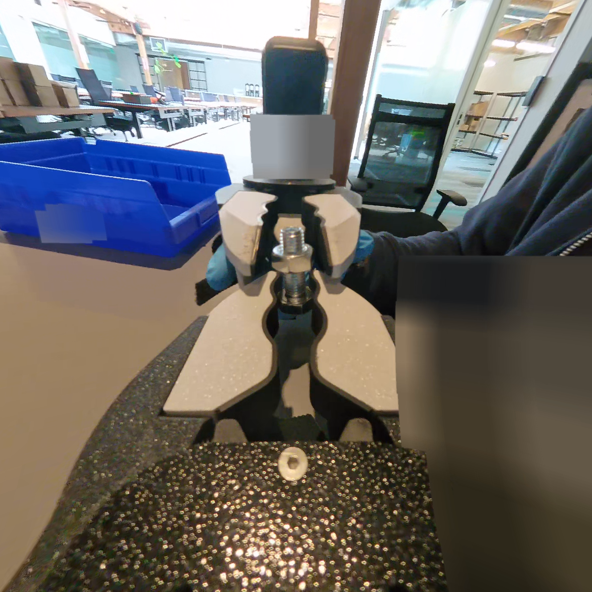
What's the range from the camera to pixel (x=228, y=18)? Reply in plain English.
Pixel (x=228, y=18) appears at a camera distance of 4848 mm.
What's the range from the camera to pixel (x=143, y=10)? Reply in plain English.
Pixel (x=143, y=10) appears at a camera distance of 4679 mm.
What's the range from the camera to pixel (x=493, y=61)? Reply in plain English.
Pixel (x=493, y=61) appears at a camera distance of 4433 mm.
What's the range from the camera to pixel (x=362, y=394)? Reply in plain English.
Pixel (x=362, y=394) appears at a camera distance of 66 mm.
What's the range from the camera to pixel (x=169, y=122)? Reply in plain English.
Pixel (x=169, y=122) appears at a camera distance of 3964 mm.
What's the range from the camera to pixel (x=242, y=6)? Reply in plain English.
Pixel (x=242, y=6) appears at a camera distance of 4740 mm.
